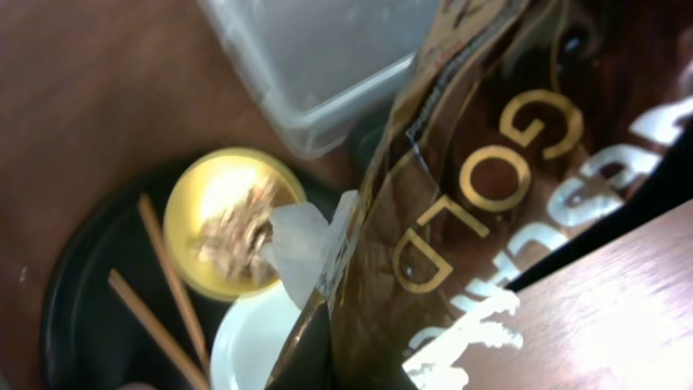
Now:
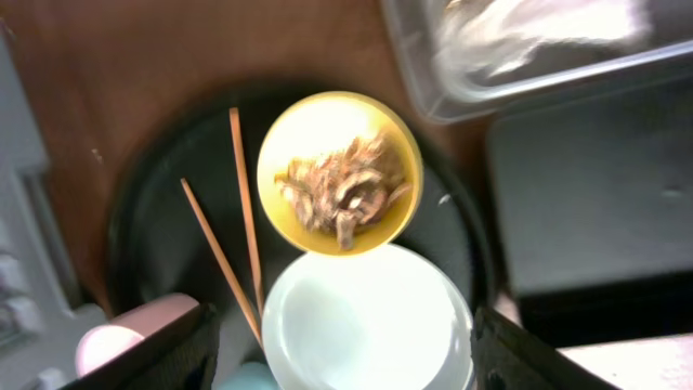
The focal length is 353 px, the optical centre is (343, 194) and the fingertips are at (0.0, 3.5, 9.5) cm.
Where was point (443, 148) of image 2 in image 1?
[327, 175]
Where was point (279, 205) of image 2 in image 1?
[198, 267]
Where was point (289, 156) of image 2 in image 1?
[198, 221]
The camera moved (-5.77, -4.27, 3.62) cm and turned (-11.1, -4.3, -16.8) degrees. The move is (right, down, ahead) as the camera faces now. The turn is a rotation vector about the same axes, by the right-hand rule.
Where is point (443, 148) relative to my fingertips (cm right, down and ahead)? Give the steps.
Same point in image 1: (327, 175)
Lens distortion: small
With the camera's turn undone = (327, 175) rotated by (11.1, 4.3, 16.8) degrees = (370, 106)
Parallax in x = 370 - 443 = -73 px
Pixels from centre = 370 - 343 = 27 px
Depth = (focal length · move right - pixels from centre · move ahead) / parallax = (353 · (-5.77) - 27 · 3.62) / (-73) = (-2036.81 - 97.74) / (-73) = -2134.55 / (-73) = 29.2 cm
Right of the camera = (x - centre x) · depth / focal length = (443 - 343) · 29.2 / 353 = 8.3 cm
Down from the camera = (y - centre y) · depth / focal length = (148 - 194) · 29.2 / 353 = -3.8 cm
From the fingertips = (right, down, depth) - fingertips = (8.3, -3.8, 29.2) - (0.0, 3.5, 9.5) = (8.3, -7.3, 19.7) cm
Would the fingertips close on that exact spot? no
